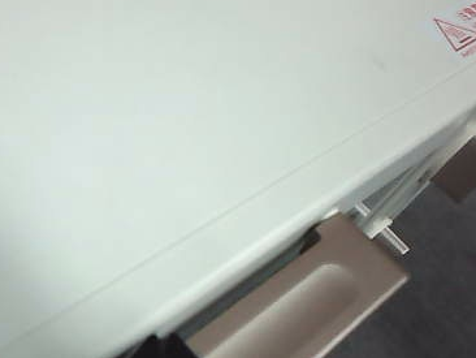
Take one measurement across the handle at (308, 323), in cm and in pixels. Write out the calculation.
Actual span ≈ 2.1 cm
Edges: (269, 280), (331, 348)
Apparent span = √((331 − 269)² + (348 − 280)²) = 92 px
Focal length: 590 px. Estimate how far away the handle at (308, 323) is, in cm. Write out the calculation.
Depth = focal length × actual span ÷ apparent span = 590 × 2.1 ÷ 92 = 13.5 cm
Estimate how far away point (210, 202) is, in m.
0.140
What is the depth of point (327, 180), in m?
0.152
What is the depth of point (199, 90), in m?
0.161
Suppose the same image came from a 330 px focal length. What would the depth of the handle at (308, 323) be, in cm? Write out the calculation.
Depth = focal length × actual span ÷ apparent span = 330 × 2.1 ÷ 92 = 7.5 cm
